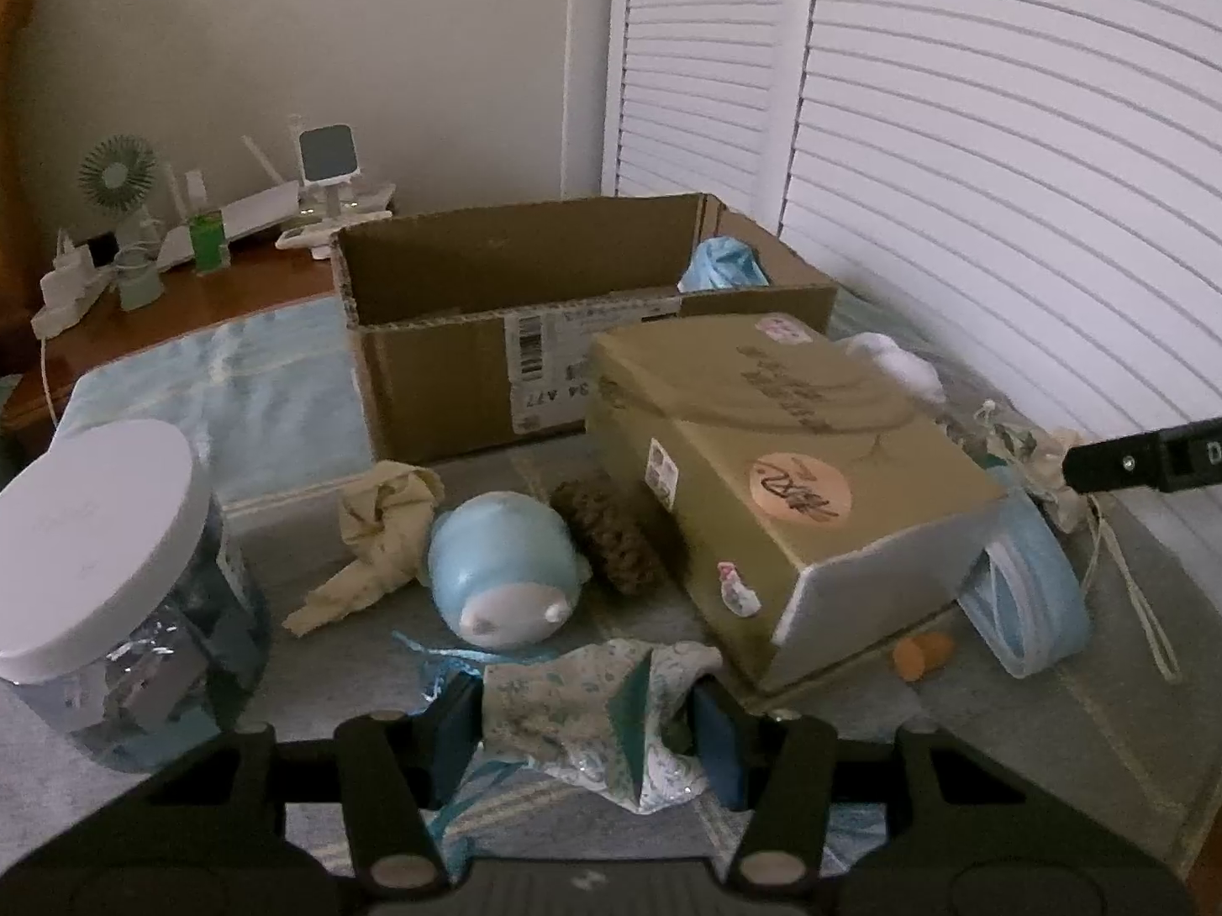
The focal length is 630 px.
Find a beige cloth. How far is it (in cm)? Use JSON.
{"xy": [387, 510], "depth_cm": 20.0}
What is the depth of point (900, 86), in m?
0.324
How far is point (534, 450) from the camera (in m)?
0.267
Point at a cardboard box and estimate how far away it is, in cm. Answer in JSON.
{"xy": [812, 510], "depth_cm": 15.8}
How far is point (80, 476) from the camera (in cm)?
14.8
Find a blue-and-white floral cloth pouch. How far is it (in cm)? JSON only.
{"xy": [597, 718], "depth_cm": 13.6}
